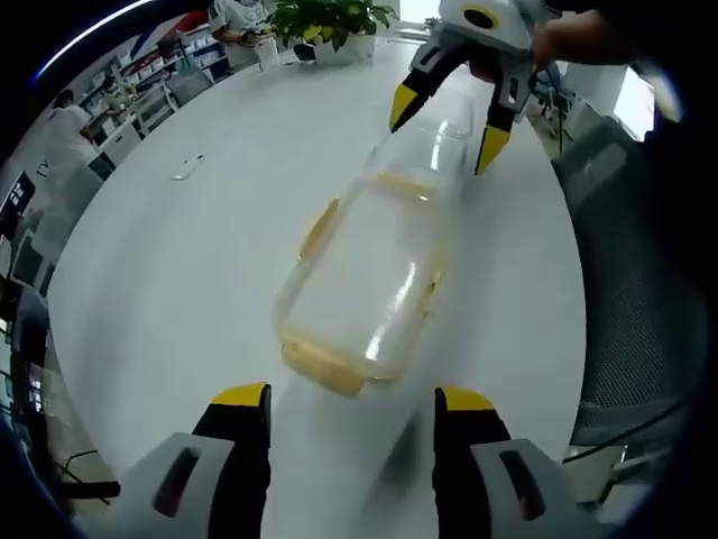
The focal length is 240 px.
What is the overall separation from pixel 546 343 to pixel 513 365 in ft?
0.151

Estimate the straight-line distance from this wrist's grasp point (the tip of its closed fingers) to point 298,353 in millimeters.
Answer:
57

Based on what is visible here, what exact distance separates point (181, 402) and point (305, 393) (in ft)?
0.414

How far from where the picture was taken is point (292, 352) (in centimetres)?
16.6

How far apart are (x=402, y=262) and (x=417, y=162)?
0.146m

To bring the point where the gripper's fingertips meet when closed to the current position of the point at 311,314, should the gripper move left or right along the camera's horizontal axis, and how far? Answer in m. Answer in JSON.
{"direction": "left", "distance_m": 0.032}

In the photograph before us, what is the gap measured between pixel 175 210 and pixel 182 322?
18.0 centimetres

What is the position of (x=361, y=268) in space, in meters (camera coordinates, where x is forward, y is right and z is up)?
(0.198, 0.005, 0.007)

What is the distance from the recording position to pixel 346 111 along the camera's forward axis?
13.17 inches

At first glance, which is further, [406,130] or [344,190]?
[406,130]

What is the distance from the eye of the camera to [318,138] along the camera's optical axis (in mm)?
295

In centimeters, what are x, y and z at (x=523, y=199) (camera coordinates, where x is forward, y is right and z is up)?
(23.1, 21.0, 9.8)

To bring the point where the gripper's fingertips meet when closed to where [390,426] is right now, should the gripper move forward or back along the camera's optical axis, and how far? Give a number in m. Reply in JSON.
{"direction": "forward", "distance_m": 0.019}

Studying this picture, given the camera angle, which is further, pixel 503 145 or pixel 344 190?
pixel 344 190

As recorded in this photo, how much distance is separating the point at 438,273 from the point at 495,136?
0.131m

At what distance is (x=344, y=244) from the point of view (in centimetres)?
21.0

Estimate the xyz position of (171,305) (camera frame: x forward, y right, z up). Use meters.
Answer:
(0.193, -0.194, -0.029)

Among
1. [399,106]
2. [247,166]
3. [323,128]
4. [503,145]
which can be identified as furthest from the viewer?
[323,128]

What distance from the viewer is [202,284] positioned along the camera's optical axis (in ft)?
0.661

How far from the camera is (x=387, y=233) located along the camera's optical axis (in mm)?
214

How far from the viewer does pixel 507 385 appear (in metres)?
0.147

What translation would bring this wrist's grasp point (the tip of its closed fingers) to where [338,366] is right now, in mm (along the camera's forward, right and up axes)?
(37, -10, -13)

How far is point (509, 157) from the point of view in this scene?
272mm

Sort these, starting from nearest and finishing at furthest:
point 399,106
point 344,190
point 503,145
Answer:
point 503,145 → point 399,106 → point 344,190

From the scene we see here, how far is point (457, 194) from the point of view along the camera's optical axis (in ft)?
0.765

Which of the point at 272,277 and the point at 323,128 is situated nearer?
the point at 272,277

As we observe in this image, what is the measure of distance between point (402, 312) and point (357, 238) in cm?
7.8
